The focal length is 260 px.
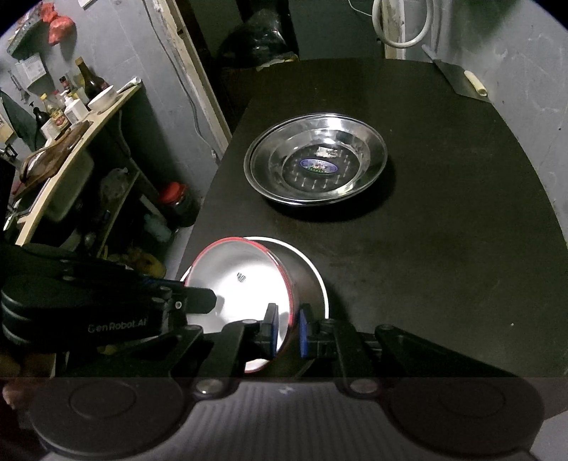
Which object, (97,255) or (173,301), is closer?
(173,301)

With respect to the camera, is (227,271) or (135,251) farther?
(135,251)

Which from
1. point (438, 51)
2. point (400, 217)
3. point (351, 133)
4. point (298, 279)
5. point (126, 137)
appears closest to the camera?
point (298, 279)

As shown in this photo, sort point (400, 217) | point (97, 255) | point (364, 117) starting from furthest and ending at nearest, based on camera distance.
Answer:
point (97, 255)
point (364, 117)
point (400, 217)

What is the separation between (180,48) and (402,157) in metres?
0.908

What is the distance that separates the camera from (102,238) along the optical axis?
911 millimetres

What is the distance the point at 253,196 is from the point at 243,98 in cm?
178.2

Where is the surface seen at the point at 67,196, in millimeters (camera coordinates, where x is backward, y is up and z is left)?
(-690, 186, 802)

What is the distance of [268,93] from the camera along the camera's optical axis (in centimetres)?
45.7

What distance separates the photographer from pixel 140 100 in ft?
2.865

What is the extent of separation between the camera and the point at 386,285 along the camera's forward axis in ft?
0.747

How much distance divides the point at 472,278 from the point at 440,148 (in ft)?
0.633

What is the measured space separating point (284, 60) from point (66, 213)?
60.97 inches

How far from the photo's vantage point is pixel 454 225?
241 millimetres

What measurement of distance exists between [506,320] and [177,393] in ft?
0.884

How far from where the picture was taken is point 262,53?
54.34 inches

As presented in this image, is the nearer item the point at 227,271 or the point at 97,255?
the point at 227,271

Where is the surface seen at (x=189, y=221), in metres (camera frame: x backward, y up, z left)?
(-1.340, 0.138, 0.531)

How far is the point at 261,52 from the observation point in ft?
4.520

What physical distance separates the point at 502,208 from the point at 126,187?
4.304 ft

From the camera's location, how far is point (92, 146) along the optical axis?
2.836 ft

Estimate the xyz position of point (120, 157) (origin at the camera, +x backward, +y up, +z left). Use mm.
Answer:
(-998, 423, 791)

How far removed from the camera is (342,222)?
272mm
